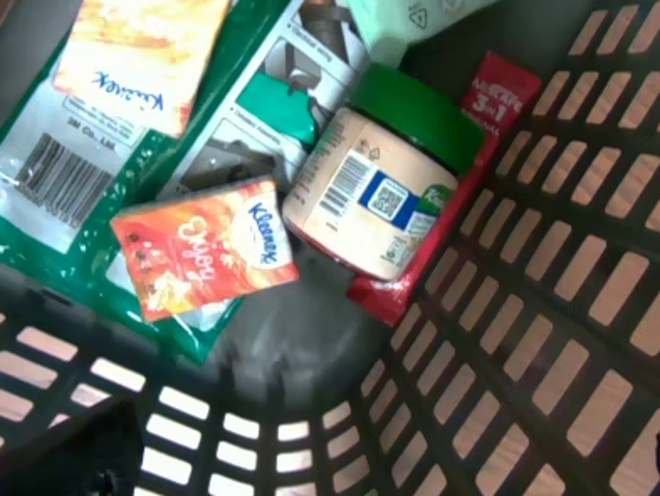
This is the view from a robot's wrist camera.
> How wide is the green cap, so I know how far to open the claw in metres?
About 0.022 m
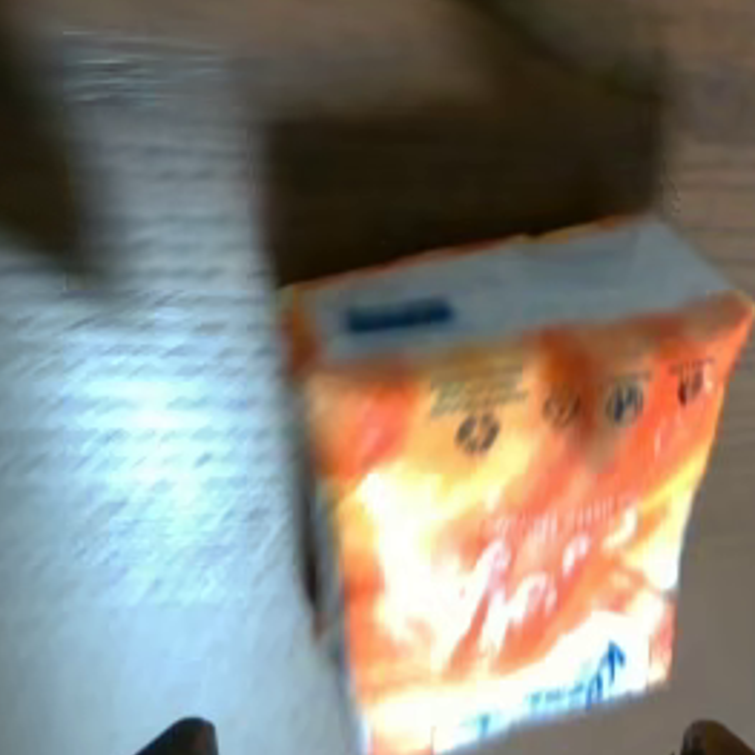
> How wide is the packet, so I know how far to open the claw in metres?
About 0.047 m
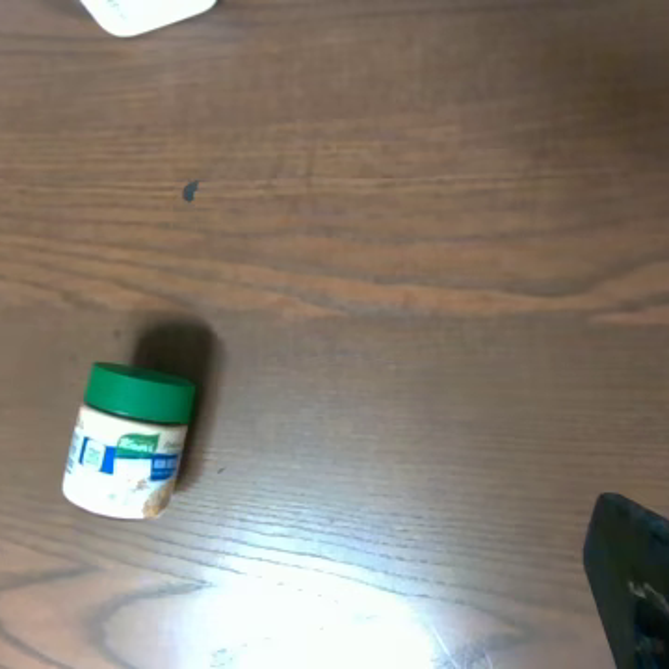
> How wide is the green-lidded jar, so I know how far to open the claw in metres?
About 0.063 m
